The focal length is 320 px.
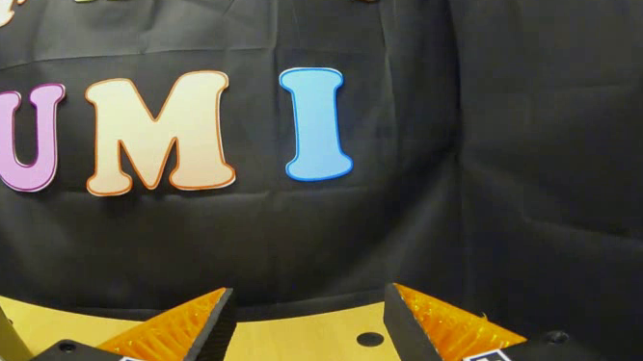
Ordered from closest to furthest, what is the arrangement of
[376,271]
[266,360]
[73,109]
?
[266,360], [73,109], [376,271]

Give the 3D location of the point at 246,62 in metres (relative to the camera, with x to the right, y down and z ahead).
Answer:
(-0.186, -0.341, 0.735)

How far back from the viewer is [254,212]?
0.736 m

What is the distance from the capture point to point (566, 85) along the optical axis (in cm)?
56.0

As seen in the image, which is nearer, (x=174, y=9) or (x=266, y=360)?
(x=266, y=360)

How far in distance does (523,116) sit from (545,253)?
0.406m

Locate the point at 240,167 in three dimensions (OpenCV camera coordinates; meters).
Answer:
(-0.188, -0.037, 0.726)

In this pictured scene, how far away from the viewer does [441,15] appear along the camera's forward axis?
2.987 feet

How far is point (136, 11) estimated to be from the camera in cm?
64.3

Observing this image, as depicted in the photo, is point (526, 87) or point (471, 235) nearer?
point (526, 87)

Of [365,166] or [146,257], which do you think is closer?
[146,257]

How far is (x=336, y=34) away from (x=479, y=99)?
477 mm

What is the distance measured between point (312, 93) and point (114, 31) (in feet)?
1.921

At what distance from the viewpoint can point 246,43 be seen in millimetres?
737

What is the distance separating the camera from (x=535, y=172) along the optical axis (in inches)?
26.83

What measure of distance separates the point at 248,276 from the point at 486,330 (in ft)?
2.358

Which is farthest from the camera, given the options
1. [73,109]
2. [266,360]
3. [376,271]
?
[376,271]

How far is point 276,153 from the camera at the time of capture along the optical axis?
0.751m

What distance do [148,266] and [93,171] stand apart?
293 mm

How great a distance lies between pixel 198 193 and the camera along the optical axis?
69.6cm

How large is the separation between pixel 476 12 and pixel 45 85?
51.20 inches

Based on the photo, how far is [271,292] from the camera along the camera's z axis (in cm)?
76.0

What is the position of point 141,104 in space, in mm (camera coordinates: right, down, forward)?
(-428, -208, 652)
